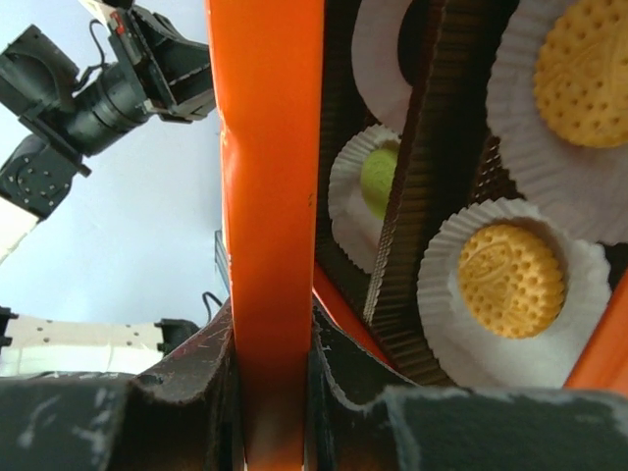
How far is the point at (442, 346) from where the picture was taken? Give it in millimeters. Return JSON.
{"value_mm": 226}
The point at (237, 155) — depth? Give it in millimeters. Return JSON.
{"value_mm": 73}
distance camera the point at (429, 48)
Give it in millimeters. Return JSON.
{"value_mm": 191}
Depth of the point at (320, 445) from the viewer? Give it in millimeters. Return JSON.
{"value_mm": 87}
